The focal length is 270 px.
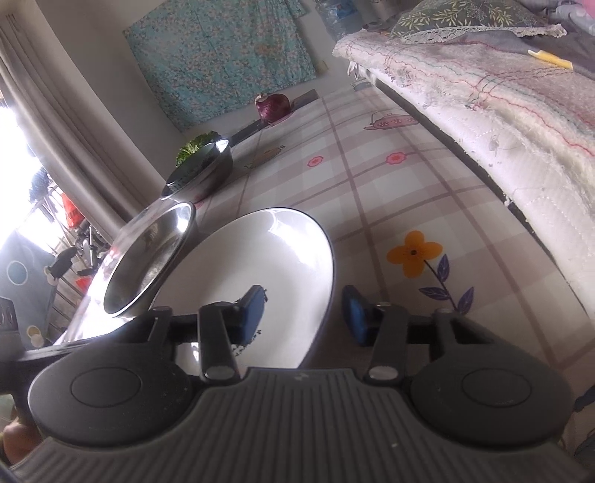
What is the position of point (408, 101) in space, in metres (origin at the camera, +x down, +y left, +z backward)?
(-0.174, -0.152, -0.343)

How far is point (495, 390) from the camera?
41mm

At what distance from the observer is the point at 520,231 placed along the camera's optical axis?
134mm

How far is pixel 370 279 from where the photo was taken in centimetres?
17.0

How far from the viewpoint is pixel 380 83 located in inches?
18.22

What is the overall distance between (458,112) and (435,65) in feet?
0.309

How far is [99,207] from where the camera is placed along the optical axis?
144.0 centimetres

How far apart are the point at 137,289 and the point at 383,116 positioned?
0.422 meters

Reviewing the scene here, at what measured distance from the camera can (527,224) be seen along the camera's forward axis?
13.4 cm

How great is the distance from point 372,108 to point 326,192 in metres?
0.194

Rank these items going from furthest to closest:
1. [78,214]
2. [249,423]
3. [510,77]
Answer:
1. [78,214]
2. [510,77]
3. [249,423]

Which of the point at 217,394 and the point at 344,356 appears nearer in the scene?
the point at 217,394

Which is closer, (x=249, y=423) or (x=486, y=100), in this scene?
(x=249, y=423)

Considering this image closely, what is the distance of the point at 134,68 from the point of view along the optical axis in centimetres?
173.9

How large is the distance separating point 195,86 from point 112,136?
2.517ft

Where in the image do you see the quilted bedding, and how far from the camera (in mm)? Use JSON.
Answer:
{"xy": [502, 123], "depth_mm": 129}

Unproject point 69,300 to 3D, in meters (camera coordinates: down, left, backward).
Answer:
(0.685, 2.095, -1.789)

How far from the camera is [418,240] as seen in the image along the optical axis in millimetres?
172
